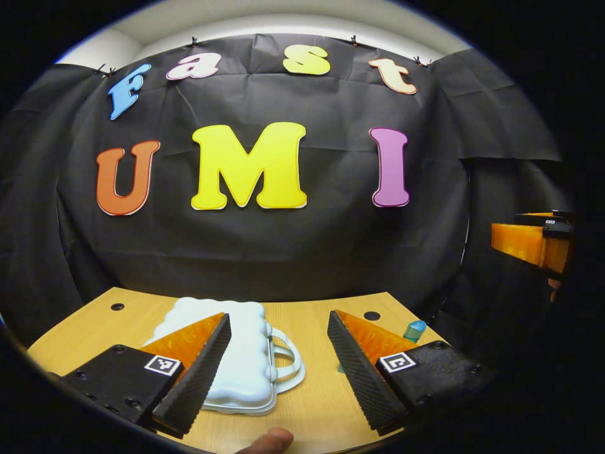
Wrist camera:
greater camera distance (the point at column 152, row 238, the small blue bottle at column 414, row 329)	The point at column 152, row 238
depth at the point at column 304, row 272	24 inches
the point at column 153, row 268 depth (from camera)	20 inches
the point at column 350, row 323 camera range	5 inches
